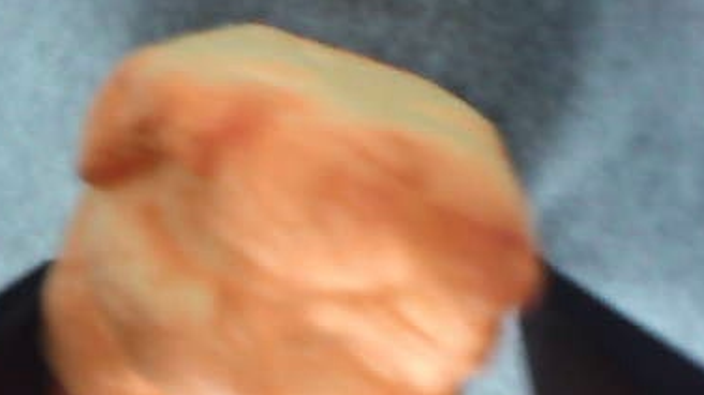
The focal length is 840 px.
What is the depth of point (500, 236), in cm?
9.0
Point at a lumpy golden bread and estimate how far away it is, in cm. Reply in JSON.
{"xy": [296, 259], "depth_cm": 8.6}
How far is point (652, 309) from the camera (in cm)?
13.1
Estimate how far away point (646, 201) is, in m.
0.13
